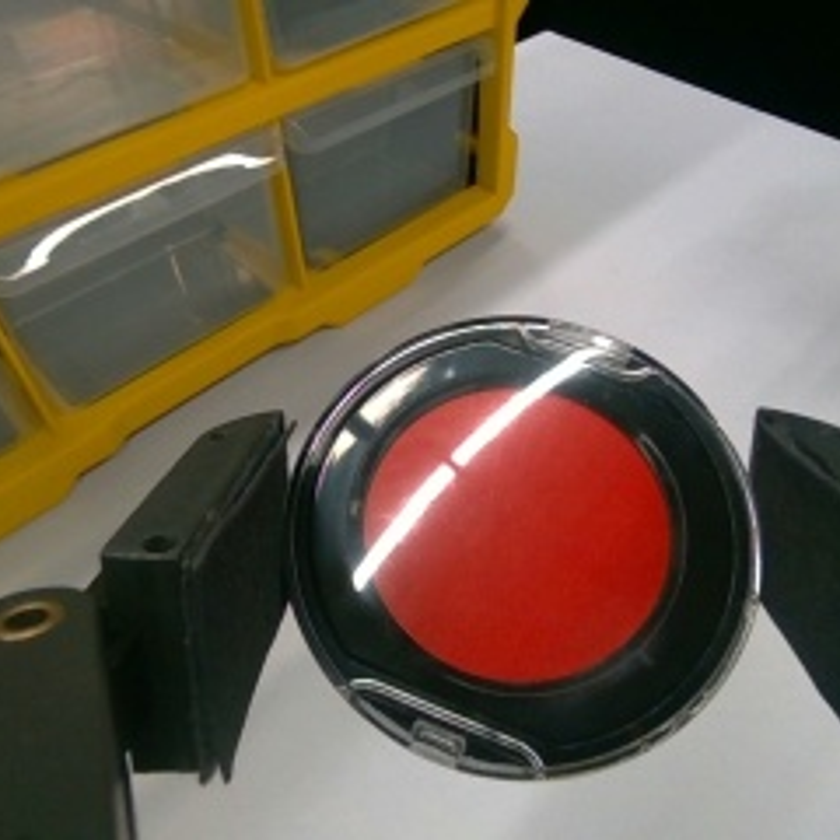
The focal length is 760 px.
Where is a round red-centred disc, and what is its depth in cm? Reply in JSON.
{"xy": [516, 505], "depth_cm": 8.5}
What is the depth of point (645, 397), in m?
0.087
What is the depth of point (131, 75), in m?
0.243
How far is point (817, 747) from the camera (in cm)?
24.0
